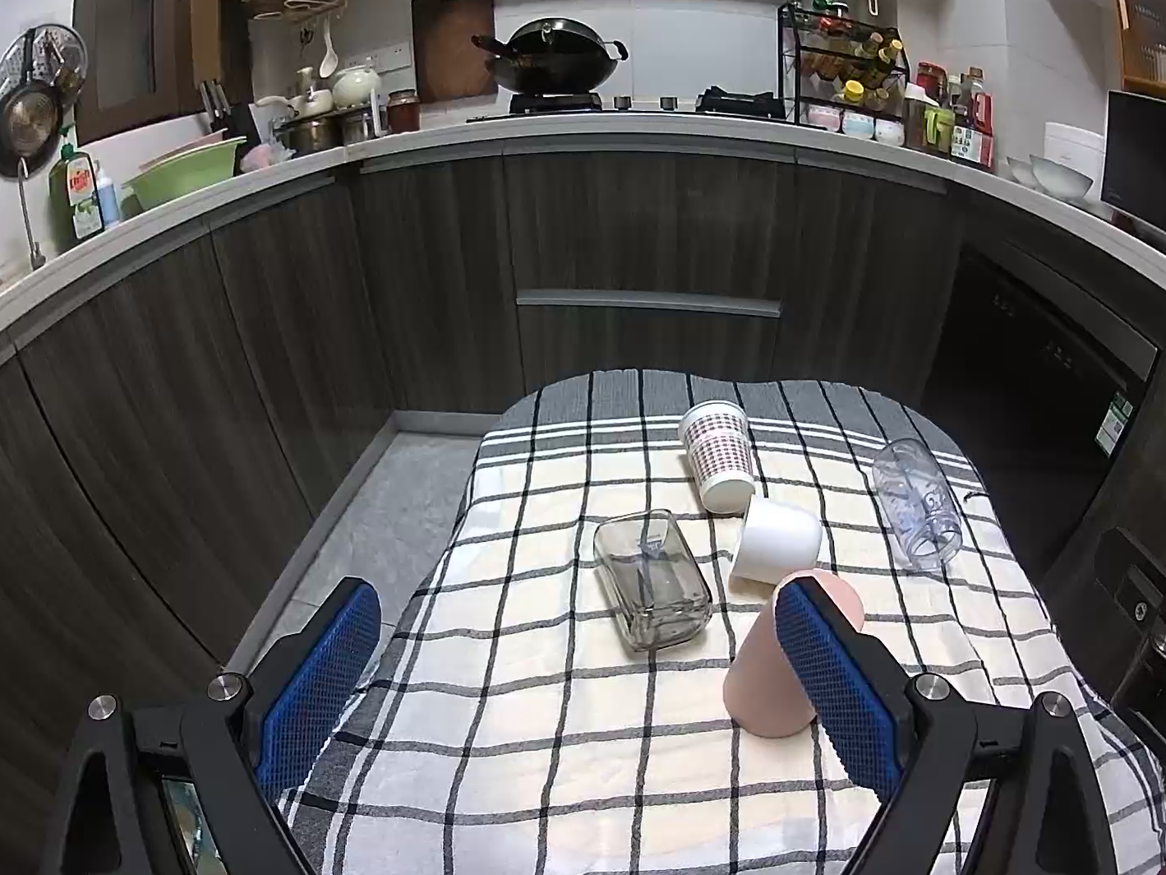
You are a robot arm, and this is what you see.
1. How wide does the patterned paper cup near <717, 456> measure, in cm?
6.0
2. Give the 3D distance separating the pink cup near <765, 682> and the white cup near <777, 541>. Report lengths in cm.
12.3
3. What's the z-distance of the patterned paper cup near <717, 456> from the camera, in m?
0.446
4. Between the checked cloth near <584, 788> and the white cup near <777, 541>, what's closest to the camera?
checked cloth
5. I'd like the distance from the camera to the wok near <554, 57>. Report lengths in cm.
89.2
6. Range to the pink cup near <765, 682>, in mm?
260
